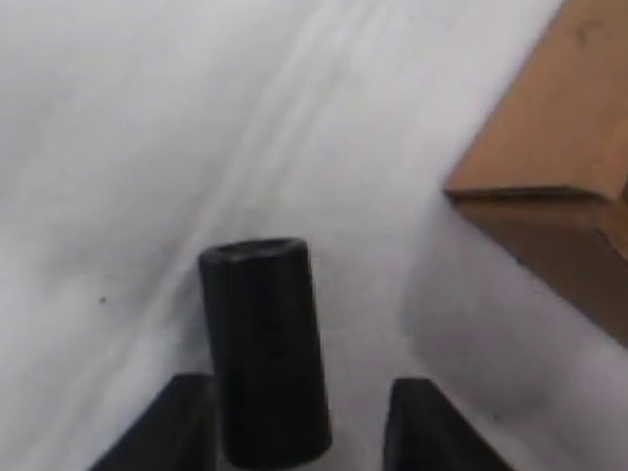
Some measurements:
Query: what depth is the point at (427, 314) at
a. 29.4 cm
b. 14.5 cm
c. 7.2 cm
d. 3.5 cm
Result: b
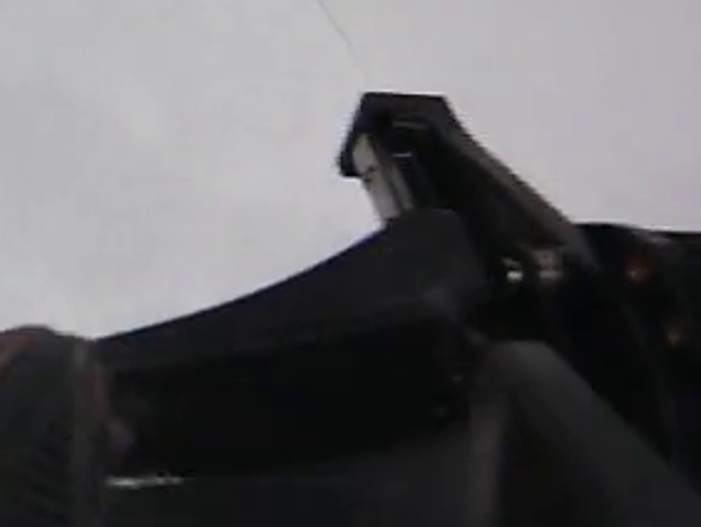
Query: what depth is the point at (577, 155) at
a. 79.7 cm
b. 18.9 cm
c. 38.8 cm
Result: a
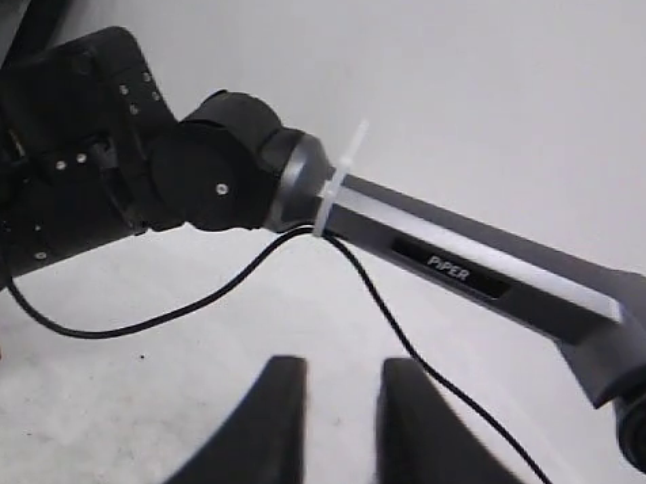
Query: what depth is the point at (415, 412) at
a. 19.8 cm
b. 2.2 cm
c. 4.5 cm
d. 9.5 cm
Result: d
